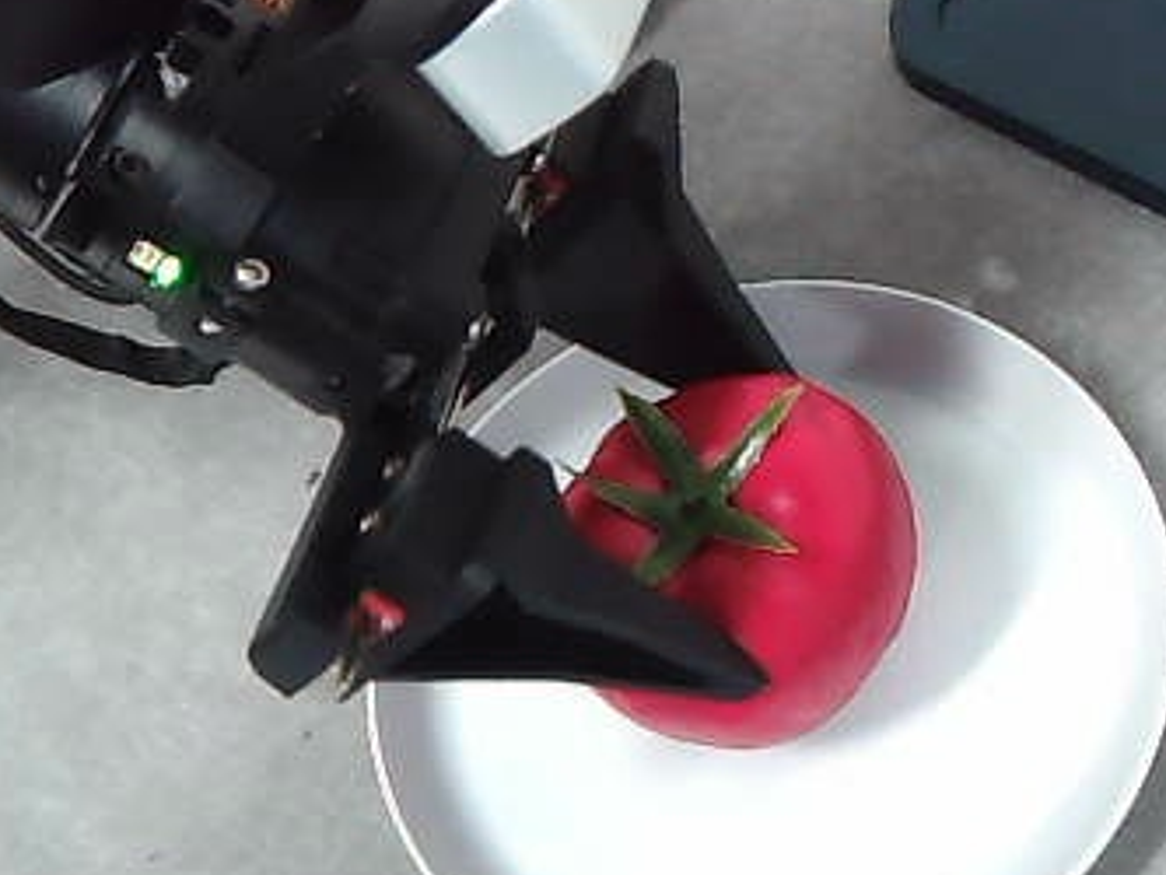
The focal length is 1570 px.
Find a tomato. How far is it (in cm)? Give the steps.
Location: (747, 491)
Edges: (716, 379), (782, 740)
Span in pixels = √((782 - 716)² + (740 - 379)²) = 367 px
Real span ≈ 7.7 cm
Distance from the camera = focal length · real span / span in pixels = 1570 · 7.7 / 367 = 32.9 cm
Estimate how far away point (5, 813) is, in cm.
43.1
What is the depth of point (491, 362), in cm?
30.8
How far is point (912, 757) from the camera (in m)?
0.351
